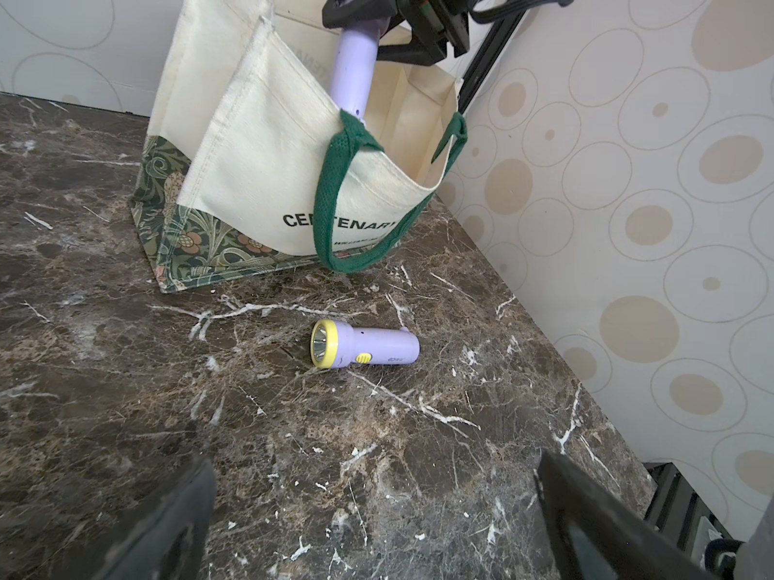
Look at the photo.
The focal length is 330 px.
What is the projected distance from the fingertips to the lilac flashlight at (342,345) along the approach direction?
Roughly 19.5 cm.
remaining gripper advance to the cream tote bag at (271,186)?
About 19.7 cm, forward only.
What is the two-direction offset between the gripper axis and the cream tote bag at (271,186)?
The alignment correction needed for the cream tote bag at (271,186) in gripper coordinates is 8.1 cm to the left and 4.1 cm up.
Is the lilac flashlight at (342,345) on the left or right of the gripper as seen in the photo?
Left, that's it.
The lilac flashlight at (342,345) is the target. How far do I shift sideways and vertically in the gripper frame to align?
Go 3.1 cm to the left and 9.8 cm down.
